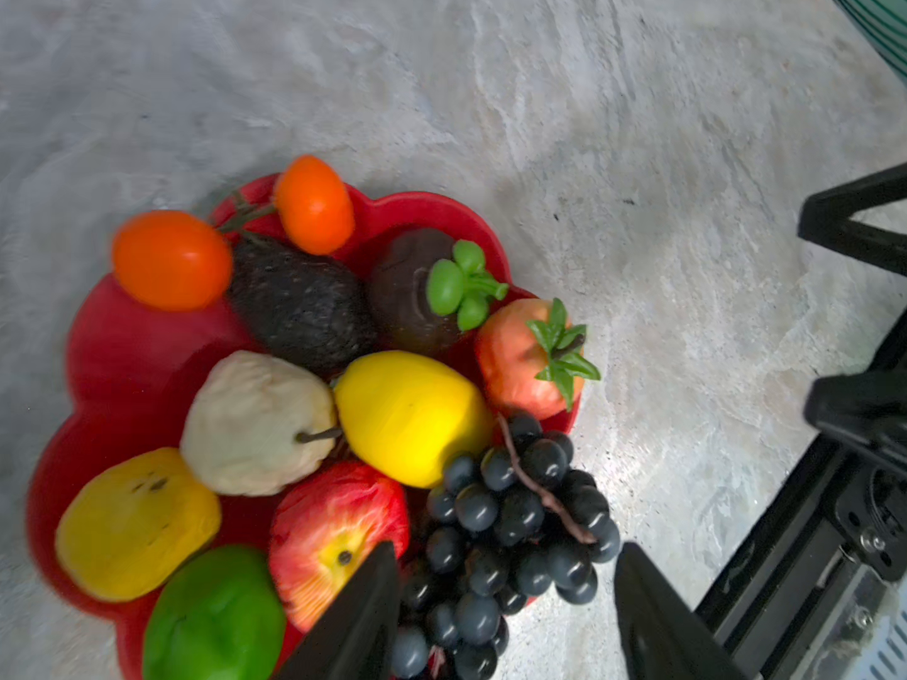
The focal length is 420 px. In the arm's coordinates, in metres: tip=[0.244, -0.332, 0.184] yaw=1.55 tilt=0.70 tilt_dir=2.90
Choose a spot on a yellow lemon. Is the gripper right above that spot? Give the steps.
Yellow lemon: pixel (415, 416)
Where the gripper would land: (467, 483)
Gap right in the picture ≈ -0.025 m
Gap up in the picture ≈ 0.028 m
Picture right, in the arm's axes = (cos(yaw), sin(yaw)) = (cos(1.55), sin(1.55)) = (0.021, 1.000)
Picture up, in the arm's axes = (-sin(yaw), cos(yaw)) = (-1.000, 0.021)
Move = gap right × picture right + gap up × picture up = -0.025 × (0.021, 1.000) + 0.028 × (-1.000, 0.021) = (-0.029, -0.024) m
Goal = tip + move = (0.244, -0.332) + (-0.029, -0.024) = (0.215, -0.356) m
Length of the move = √((-0.029)² + (-0.024)²) = 0.038 m
Lined up (within 0.02 m)? 0.038 ≥ 0.02, so no
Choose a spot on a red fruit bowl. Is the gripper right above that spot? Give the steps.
Red fruit bowl: pixel (142, 356)
Where the gripper would land: (467, 483)
Gap right in the picture ≈ -0.159 m
Gap up in the picture ≈ 0.057 m
Picture right, in the arm's axes = (cos(yaw), sin(yaw)) = (cos(1.55), sin(1.55)) = (0.021, 1.000)
Picture up, in the arm's axes = (-sin(yaw), cos(yaw)) = (-1.000, 0.021)
Move = gap right × picture right + gap up × picture up = -0.159 × (0.021, 1.000) + 0.057 × (-1.000, 0.021) = (-0.060, -0.158) m
Goal = tip + move = (0.244, -0.332) + (-0.060, -0.158) = (0.184, -0.490) m
Length of the move = √((-0.060)² + (-0.158)²) = 0.169 m
Lined up (within 0.02 m)? 0.169 ≥ 0.02, so no
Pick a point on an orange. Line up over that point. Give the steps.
Orange: pixel (314, 207)
Where the gripper would land: (467, 483)
Gap right in the picture ≈ -0.074 m
Gap up in the picture ≈ 0.119 m
Picture right, in the arm's axes = (cos(yaw), sin(yaw)) = (cos(1.55), sin(1.55)) = (0.021, 1.000)
Picture up, in the arm's axes = (-sin(yaw), cos(yaw)) = (-1.000, 0.021)
Move = gap right × picture right + gap up × picture up = -0.074 × (0.021, 1.000) + 0.119 × (-1.000, 0.021) = (-0.121, -0.072) m
Goal = tip + move = (0.244, -0.332) + (-0.121, -0.072) = (0.123, -0.404) m
Length of the move = √((-0.121)² + (-0.072)²) = 0.141 m
Lined up before moving (within 0.02 m)? 0.141 ≥ 0.02, so no
